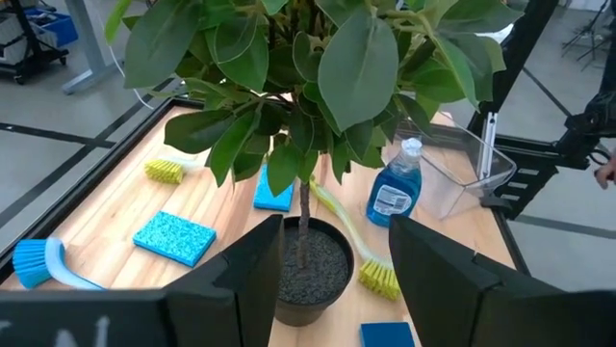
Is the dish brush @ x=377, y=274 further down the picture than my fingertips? Yes.
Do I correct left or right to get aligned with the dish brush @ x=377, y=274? Right.
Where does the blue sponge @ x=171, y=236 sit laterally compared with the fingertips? Left by 218 mm.
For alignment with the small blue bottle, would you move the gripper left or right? Right.
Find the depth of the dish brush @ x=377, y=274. 433 mm.
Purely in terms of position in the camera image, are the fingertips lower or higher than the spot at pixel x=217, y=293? Higher.
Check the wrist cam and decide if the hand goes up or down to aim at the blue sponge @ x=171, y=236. Down.
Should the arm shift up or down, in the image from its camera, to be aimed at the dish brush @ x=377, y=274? Down.
